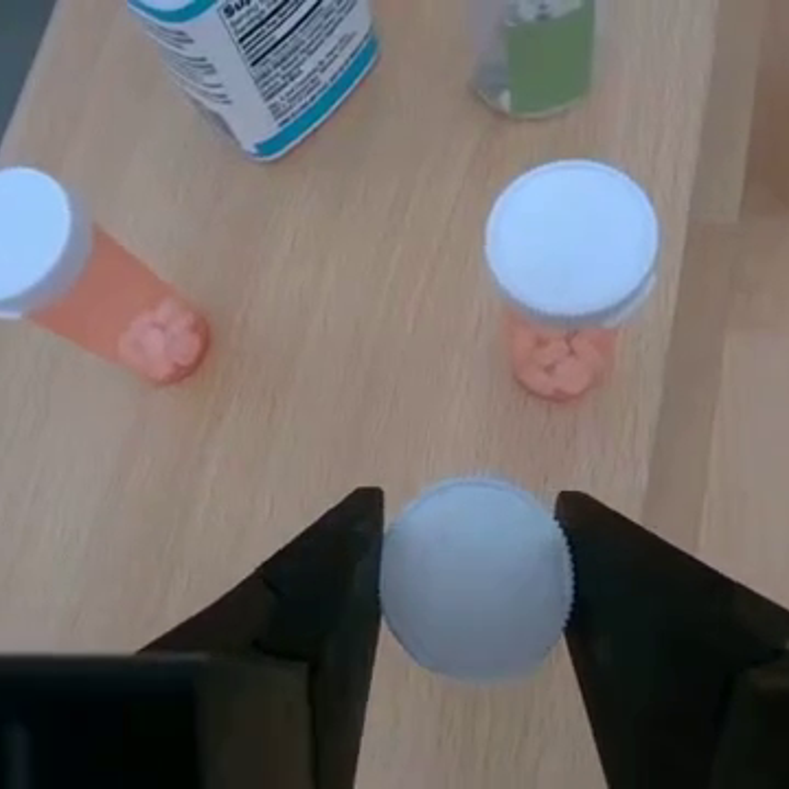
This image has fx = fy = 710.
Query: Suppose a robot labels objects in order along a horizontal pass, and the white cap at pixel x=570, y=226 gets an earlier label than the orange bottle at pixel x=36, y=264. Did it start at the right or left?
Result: right
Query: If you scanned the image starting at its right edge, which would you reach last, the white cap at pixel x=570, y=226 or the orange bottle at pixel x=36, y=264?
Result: the orange bottle
